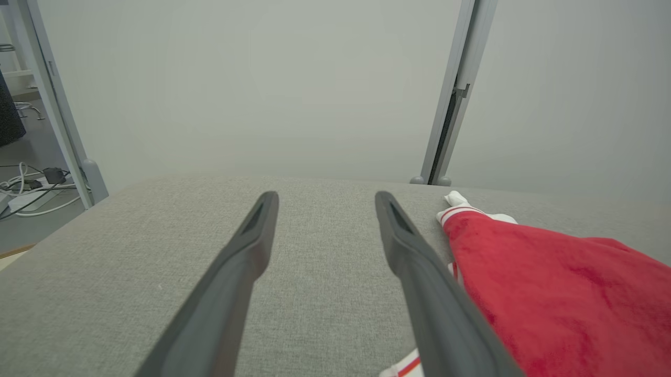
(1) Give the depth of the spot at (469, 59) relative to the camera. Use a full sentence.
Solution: The spot at (469, 59) lies at roughly 61 centimetres from the camera.
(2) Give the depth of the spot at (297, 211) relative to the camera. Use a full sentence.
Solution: The spot at (297, 211) lies at roughly 34 centimetres from the camera.
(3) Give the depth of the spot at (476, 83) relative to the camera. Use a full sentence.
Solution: The spot at (476, 83) lies at roughly 64 centimetres from the camera.
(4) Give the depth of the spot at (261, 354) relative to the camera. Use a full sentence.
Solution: The spot at (261, 354) lies at roughly 18 centimetres from the camera.
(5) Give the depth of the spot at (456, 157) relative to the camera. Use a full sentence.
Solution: The spot at (456, 157) lies at roughly 73 centimetres from the camera.
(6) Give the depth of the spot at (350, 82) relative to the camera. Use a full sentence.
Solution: The spot at (350, 82) lies at roughly 63 centimetres from the camera.
